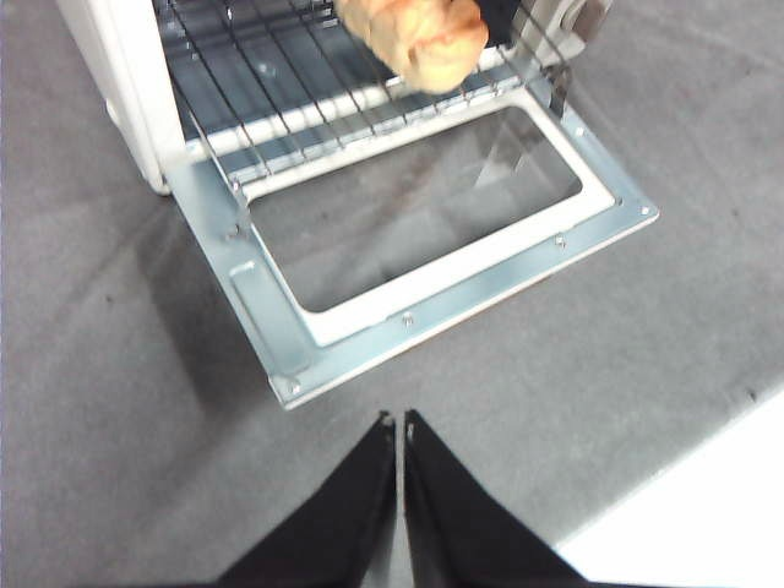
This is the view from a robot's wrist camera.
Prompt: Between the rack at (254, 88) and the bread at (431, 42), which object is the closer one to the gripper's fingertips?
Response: The bread.

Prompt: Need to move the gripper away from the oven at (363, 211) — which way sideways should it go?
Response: Right.

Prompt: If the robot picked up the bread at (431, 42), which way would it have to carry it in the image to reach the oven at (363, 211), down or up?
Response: Down.

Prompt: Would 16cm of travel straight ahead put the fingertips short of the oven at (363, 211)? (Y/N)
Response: Y.

